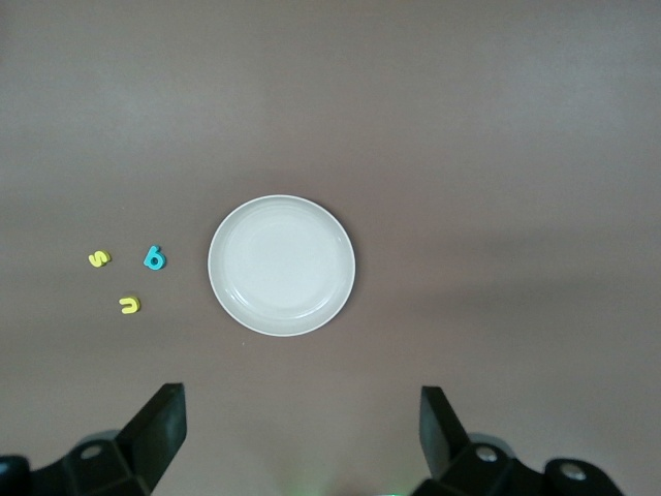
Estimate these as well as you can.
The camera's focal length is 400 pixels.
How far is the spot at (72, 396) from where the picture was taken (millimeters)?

614 millimeters.

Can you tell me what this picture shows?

A pale round plate and three small yellow and blue character-shaped pieces lie on a plain greyish-brown surface, with two dark gripper fingers at the bottom edge.

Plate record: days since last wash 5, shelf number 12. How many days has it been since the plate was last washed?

5 days

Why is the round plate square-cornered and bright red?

It isn't; the plate is round and whitish.

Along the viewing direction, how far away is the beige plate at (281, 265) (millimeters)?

560 millimeters.

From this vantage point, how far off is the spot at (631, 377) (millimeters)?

594 millimeters.

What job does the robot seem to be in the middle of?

It may be about to move the small colourful pieces, perhaps onto the plate, but nothing is being held yet.

